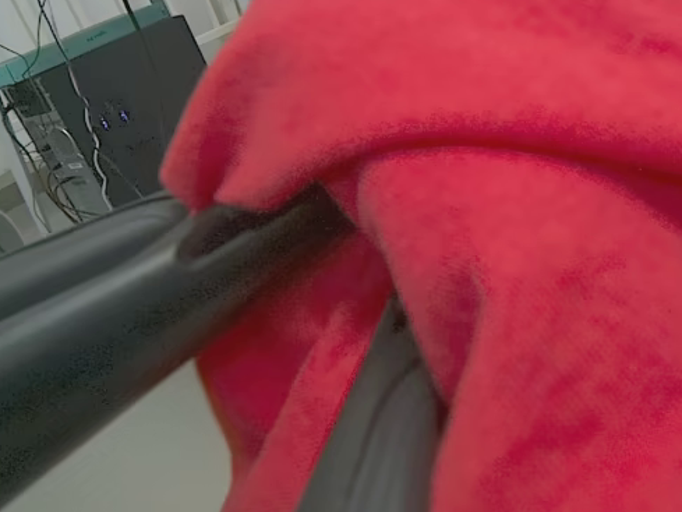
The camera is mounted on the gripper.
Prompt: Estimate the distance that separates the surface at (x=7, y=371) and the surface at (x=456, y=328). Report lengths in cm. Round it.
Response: Straight line: 5 cm.

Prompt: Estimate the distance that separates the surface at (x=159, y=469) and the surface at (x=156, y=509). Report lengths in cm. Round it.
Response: Straight line: 8 cm.

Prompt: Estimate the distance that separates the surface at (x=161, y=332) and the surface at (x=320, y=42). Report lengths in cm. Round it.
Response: Straight line: 4 cm.

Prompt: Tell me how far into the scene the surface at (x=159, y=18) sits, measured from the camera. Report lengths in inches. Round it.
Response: About 82 in from the camera.

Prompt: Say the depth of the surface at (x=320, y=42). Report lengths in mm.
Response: It's roughly 77 mm from the lens.

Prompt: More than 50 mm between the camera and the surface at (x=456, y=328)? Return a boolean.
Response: True

